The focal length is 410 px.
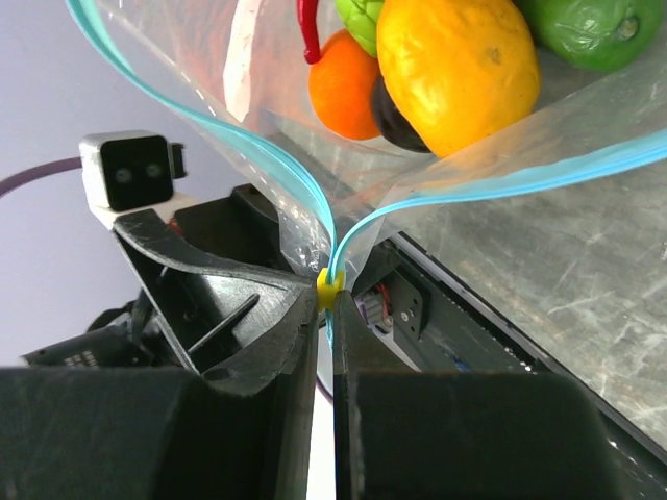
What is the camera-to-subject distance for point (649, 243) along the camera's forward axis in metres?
0.195

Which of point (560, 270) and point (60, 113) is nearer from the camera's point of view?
point (560, 270)

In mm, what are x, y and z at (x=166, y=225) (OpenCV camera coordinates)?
(-89, -11, 207)

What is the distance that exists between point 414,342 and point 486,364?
107 millimetres

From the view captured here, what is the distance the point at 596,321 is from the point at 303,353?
208 millimetres

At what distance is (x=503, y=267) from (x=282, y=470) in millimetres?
250

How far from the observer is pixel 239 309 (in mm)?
178

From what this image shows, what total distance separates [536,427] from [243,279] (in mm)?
154

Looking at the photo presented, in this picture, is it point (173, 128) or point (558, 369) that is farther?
point (173, 128)

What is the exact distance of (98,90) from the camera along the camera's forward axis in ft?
1.624

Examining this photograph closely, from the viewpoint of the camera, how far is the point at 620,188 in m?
0.198

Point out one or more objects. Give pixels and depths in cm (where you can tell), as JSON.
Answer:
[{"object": "yellow slider", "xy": [329, 286], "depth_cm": 14.7}, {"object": "zipper", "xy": [521, 182]}, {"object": "yellow fruit", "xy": [459, 68]}]

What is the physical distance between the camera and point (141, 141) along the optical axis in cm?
23.4

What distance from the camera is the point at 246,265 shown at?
0.177m

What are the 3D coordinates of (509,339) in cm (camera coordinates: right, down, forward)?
(12.9, 7.1, 31.5)

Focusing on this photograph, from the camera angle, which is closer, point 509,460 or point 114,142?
point 509,460

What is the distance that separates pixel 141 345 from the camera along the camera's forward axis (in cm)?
26.0

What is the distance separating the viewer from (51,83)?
1.543ft
